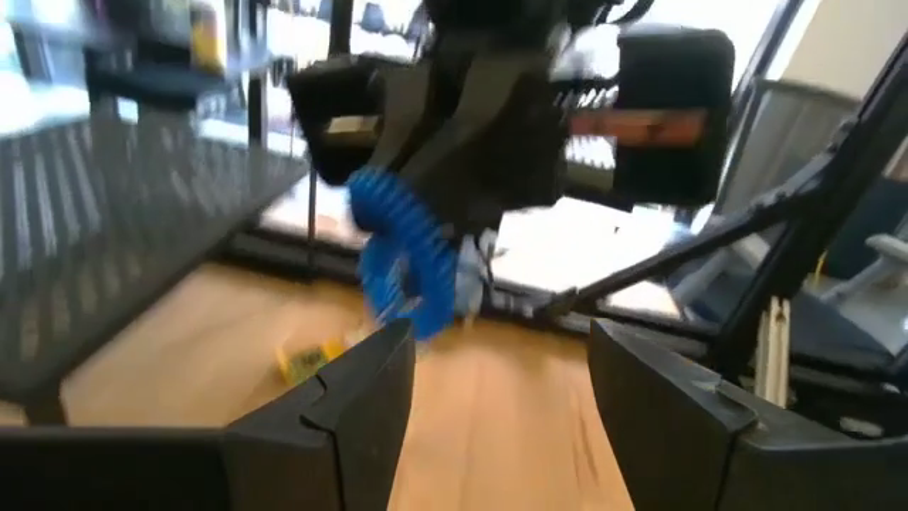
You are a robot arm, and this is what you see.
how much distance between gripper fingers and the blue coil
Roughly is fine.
4 centimeters
